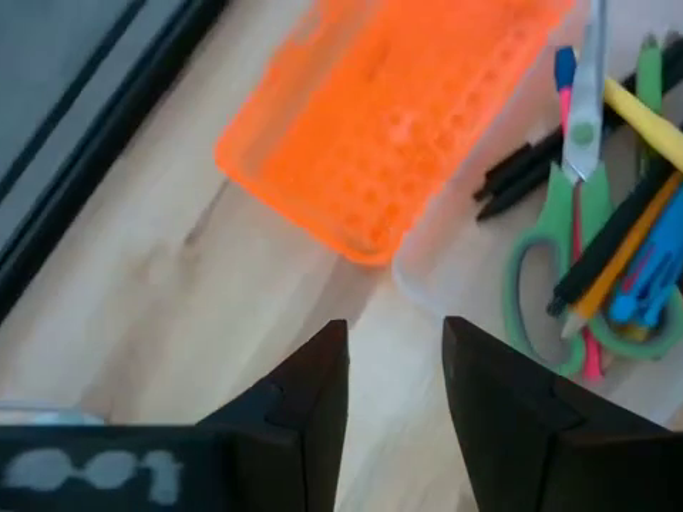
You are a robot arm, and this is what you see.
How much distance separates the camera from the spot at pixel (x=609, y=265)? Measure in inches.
About 7.4 inches

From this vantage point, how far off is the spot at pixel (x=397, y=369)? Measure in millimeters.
About 243 millimeters

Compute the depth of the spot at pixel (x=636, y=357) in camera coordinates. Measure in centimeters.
About 19.2 centimeters

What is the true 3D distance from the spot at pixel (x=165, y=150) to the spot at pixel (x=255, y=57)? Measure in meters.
About 0.094 meters

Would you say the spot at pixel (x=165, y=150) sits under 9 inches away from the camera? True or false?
False

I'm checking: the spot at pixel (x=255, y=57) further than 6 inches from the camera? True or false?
True

